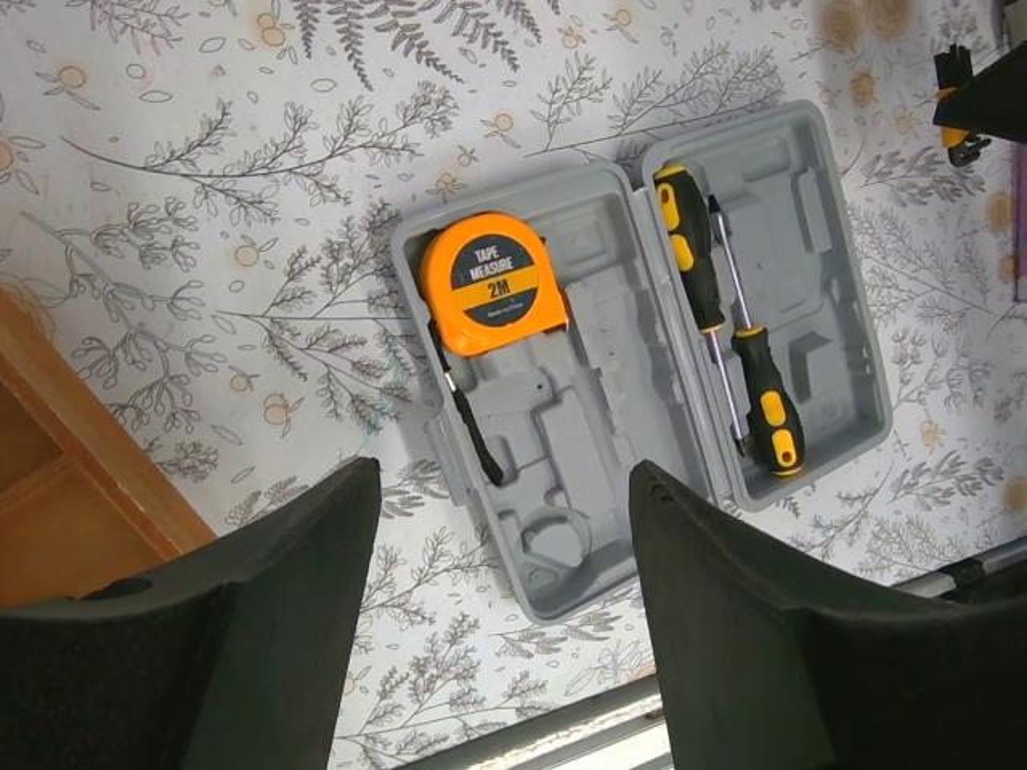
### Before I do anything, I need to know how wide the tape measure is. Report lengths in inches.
roughly 2.3 inches

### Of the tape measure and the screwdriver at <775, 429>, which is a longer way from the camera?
the screwdriver

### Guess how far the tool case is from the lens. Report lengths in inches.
roughly 12.1 inches

